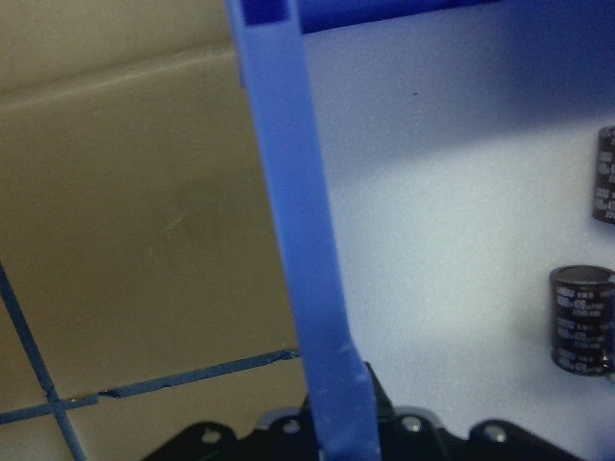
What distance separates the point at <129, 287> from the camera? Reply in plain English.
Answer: I'd estimate 13.6 inches.
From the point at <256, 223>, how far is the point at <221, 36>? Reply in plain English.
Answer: 5.3 inches
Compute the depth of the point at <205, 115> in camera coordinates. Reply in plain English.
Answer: Close to 12.5 inches.
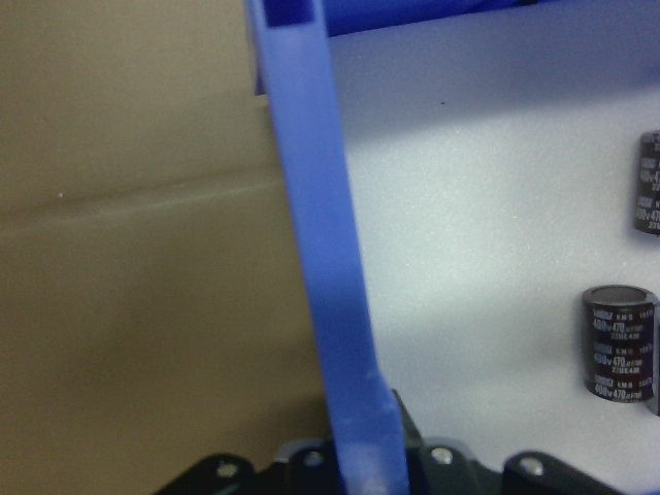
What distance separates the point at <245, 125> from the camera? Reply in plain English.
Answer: I'd estimate 8.1 inches.
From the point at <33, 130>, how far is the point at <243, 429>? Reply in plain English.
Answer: 6.5 inches
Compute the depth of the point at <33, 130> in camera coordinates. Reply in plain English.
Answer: Close to 7.8 inches.
